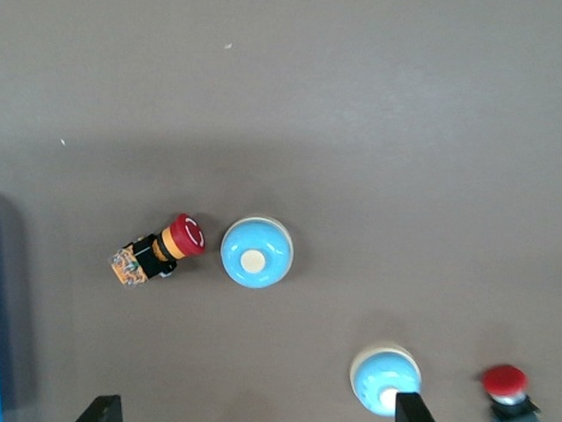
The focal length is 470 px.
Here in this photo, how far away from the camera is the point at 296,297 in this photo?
0.427 meters

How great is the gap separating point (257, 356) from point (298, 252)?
11.1cm

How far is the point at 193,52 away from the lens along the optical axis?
15.54 inches

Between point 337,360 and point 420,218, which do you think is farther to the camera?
point 337,360

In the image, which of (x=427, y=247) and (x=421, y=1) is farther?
(x=427, y=247)

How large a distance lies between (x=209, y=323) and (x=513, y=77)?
34.3 cm

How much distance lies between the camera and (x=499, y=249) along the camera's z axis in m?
0.409

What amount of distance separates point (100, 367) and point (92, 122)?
0.233 m

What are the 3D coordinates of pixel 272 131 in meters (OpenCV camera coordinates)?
(-0.007, -0.068, 0.402)

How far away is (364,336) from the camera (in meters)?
0.430

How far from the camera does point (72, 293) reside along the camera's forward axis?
436mm

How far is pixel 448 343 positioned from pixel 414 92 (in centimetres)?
23.1

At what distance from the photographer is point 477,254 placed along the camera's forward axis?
1.348 feet

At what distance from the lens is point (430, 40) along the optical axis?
1.257ft

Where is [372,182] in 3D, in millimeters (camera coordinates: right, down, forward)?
(80, -24, 405)

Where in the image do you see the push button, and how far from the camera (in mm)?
(159, 248), 396 mm

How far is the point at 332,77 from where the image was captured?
1.287 ft

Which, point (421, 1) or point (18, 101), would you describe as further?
point (18, 101)
